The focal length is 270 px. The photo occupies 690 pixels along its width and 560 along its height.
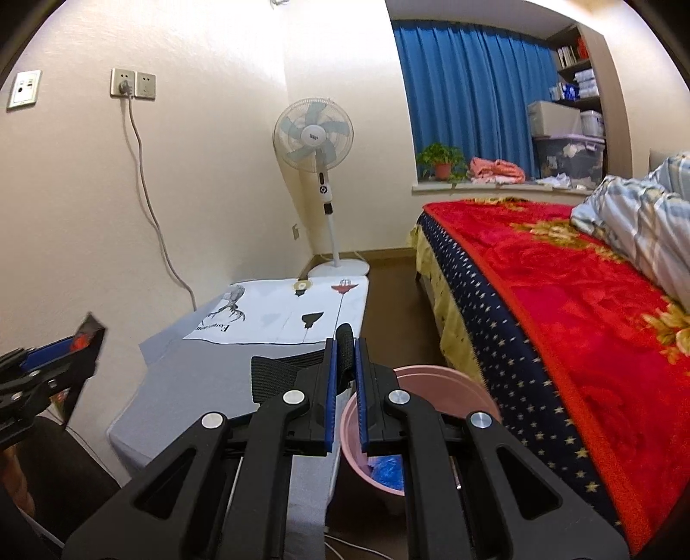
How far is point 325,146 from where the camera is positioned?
1333mm

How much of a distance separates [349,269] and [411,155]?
85.7cm

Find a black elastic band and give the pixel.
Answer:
(276, 374)

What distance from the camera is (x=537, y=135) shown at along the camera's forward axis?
1662 millimetres

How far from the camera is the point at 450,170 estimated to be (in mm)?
1758

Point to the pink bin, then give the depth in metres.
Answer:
(431,374), 0.444 metres

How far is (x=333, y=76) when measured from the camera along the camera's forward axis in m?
1.383

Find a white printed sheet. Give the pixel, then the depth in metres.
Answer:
(293, 314), 0.683 metres

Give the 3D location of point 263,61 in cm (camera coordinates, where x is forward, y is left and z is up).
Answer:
(107.2, 47.2, 127.2)

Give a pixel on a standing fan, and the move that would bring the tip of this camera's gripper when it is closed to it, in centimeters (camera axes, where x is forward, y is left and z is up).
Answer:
(314, 142), offset (113.9, 16.5, 78.3)

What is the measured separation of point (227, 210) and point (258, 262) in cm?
29.6

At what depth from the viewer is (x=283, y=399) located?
7.5 cm

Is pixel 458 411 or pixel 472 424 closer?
pixel 472 424

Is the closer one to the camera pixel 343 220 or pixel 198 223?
pixel 198 223

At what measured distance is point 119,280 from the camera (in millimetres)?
429

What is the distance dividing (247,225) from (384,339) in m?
0.752

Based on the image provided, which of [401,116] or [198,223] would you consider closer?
[198,223]

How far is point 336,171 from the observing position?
1650 mm

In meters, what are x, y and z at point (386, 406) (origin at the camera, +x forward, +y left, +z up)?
(0.074, -0.013, -0.037)

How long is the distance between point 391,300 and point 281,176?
92.8 centimetres

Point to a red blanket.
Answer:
(581, 301)

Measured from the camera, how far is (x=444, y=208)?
105.2 cm
